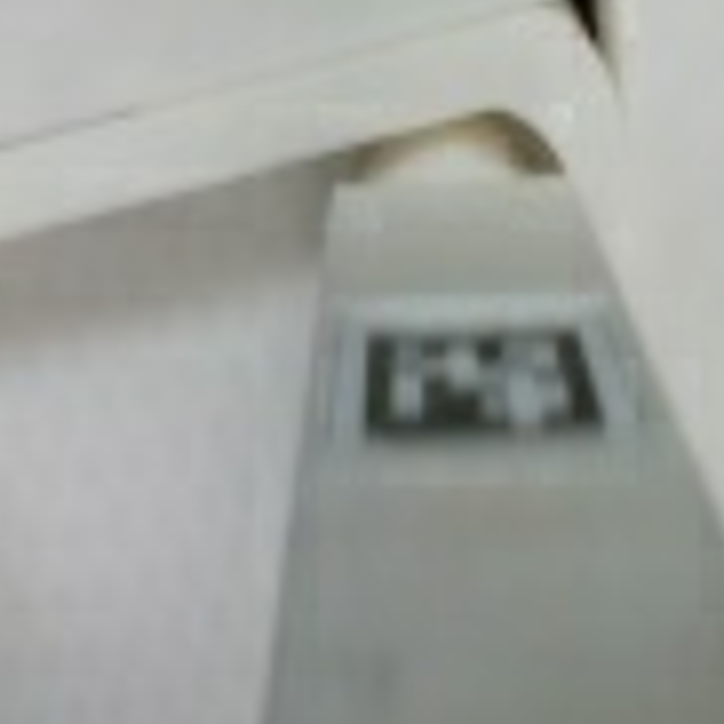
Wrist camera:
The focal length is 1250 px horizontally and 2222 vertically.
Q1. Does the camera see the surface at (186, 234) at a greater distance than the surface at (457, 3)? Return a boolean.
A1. true

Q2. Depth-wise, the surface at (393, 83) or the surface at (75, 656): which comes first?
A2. the surface at (393, 83)

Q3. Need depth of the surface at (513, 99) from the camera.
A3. 16.4 cm

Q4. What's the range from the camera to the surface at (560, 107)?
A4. 16.3 cm

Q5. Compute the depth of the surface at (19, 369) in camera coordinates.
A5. 20.1 cm

